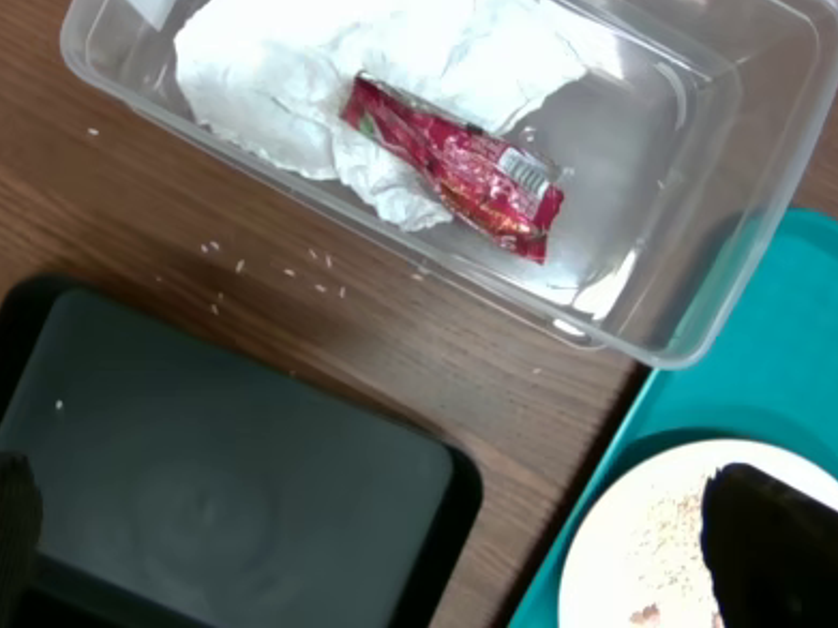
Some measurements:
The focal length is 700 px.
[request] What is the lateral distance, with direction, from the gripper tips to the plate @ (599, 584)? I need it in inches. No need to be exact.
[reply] right 5
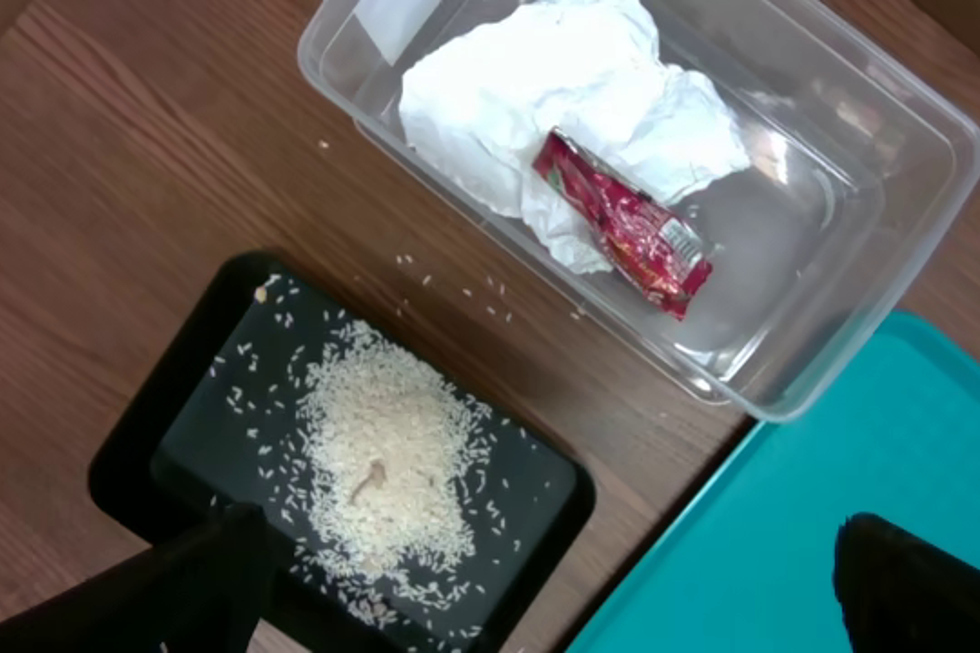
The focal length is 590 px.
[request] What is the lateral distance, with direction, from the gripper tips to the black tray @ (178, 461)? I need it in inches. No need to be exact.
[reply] left 10
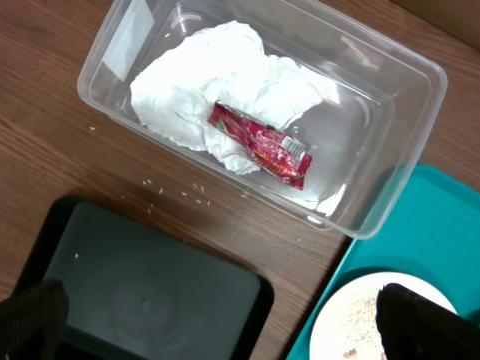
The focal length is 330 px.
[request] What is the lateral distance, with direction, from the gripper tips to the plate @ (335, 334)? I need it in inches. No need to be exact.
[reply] right 5
